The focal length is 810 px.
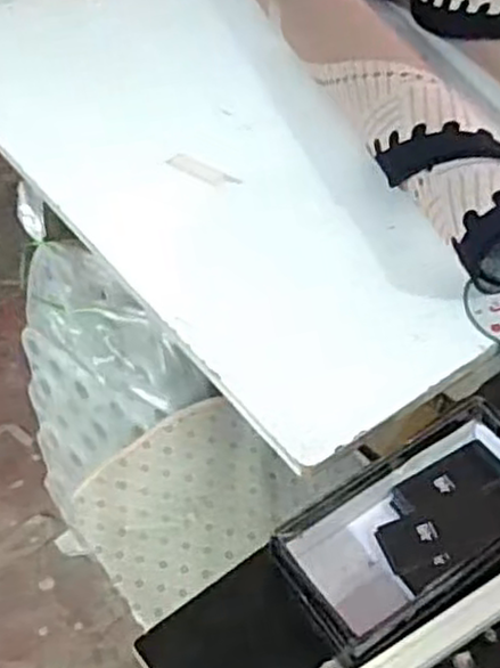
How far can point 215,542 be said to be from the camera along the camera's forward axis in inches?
40.09

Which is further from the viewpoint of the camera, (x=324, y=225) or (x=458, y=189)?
(x=324, y=225)

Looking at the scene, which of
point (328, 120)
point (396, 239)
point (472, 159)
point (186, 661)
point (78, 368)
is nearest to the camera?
point (186, 661)

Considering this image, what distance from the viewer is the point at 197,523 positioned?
1.03 metres

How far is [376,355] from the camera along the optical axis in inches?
30.79

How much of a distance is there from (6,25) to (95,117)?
324 millimetres

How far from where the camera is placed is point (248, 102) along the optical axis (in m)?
1.06

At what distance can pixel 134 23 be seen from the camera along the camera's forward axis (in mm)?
1243

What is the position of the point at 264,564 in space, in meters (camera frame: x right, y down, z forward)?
(0.012, 0.180, 0.633)

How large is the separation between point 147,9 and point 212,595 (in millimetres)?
951

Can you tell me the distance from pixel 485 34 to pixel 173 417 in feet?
2.13

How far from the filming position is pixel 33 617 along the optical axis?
55.69 inches

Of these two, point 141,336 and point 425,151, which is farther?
point 141,336

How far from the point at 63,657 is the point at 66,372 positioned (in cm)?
51.0

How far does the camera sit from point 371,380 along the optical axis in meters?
0.76

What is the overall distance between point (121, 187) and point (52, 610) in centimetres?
80.9

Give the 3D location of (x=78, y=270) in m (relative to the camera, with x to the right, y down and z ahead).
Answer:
(-0.237, -0.088, 1.154)

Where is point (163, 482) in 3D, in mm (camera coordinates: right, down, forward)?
(-110, 191, 1055)

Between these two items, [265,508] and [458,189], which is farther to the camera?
[265,508]

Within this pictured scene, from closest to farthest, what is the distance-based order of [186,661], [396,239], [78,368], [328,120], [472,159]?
[186,661]
[472,159]
[396,239]
[328,120]
[78,368]

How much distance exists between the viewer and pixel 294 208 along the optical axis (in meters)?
0.94

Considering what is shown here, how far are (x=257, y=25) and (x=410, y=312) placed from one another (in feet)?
1.88

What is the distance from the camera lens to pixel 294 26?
112.0 cm
